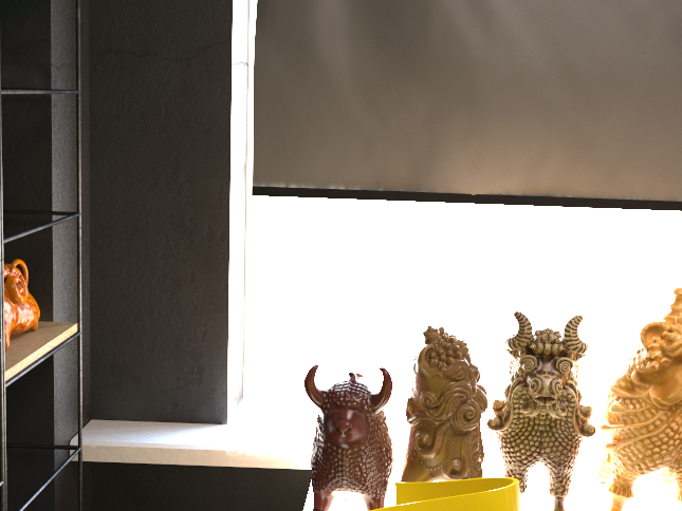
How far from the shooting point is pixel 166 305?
301 cm

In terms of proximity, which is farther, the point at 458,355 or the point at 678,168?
the point at 678,168

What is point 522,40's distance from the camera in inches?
109

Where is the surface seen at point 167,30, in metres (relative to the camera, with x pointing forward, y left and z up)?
(2.86, 0.53, 0.69)

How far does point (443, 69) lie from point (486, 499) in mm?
1431

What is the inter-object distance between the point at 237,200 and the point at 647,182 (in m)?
1.30

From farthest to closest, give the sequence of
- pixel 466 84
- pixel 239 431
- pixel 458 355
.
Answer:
pixel 239 431 > pixel 466 84 > pixel 458 355

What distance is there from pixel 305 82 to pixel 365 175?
339 mm

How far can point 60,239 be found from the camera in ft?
9.03

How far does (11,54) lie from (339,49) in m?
0.92

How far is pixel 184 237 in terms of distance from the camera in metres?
2.97

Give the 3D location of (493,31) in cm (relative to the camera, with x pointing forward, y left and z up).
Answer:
(276, -46, 68)

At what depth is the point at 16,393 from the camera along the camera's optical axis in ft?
9.13

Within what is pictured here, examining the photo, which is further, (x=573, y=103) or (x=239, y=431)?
(x=239, y=431)

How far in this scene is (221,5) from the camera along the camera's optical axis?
2.83m

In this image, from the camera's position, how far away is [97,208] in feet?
9.75

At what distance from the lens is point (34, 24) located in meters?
2.59

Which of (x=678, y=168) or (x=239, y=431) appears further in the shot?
(x=239, y=431)

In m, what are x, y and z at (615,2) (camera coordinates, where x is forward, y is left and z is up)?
(2.74, -0.83, 0.76)

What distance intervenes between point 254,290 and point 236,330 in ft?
0.61

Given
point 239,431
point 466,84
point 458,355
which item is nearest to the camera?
point 458,355

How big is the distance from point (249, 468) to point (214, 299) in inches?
22.1

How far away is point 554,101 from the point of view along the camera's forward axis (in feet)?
9.13
